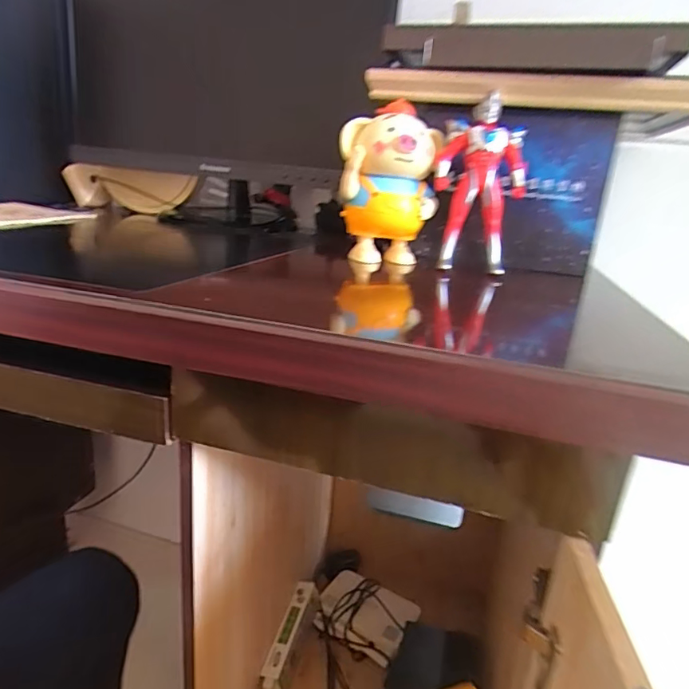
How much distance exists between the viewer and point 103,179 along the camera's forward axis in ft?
2.758

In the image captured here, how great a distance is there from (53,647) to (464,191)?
0.615 metres

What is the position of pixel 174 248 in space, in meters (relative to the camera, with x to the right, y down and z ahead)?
(-0.307, -0.173, 0.918)

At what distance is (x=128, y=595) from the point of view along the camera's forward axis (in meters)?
0.548

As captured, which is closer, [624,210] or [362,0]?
[624,210]

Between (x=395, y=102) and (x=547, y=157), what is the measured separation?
0.174 metres

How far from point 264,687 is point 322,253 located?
0.626 m

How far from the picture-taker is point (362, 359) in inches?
10.78

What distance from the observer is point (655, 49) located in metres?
0.451

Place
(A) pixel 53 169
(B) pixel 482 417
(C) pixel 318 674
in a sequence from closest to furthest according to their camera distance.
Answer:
(B) pixel 482 417, (C) pixel 318 674, (A) pixel 53 169

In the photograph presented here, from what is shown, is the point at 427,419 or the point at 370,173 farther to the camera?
the point at 370,173

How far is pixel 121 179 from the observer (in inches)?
32.74

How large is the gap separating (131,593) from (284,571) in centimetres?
21.4

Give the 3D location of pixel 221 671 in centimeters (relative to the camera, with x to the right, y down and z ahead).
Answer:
(-12.6, 33.4, 51.9)

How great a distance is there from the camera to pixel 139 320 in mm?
306

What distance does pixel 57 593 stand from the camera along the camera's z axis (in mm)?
526

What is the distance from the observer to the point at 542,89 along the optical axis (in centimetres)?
48.8

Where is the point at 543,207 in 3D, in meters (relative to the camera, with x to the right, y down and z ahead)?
(0.219, -0.151, 0.561)

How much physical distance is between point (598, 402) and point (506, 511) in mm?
110

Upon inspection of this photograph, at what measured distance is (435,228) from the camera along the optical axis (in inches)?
23.54

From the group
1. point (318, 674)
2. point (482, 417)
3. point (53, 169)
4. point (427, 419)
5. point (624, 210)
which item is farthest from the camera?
point (53, 169)

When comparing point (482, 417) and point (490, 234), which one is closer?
point (482, 417)

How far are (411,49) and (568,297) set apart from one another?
1.095ft
